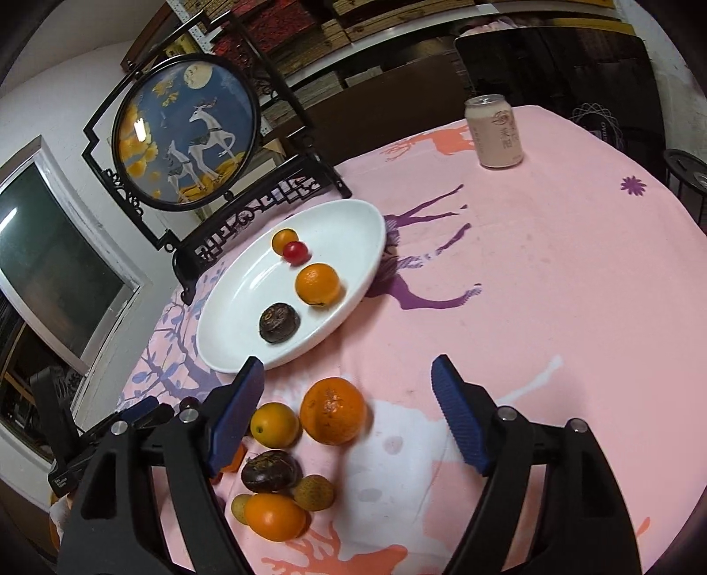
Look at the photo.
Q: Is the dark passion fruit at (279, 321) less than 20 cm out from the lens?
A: No
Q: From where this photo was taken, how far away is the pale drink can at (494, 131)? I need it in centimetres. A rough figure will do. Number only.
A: 25
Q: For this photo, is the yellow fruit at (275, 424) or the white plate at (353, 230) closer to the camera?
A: yellow fruit
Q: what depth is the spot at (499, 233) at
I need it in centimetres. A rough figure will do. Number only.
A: 22
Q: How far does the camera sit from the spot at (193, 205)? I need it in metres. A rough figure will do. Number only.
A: 0.44
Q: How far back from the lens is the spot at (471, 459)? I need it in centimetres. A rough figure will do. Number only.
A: 7
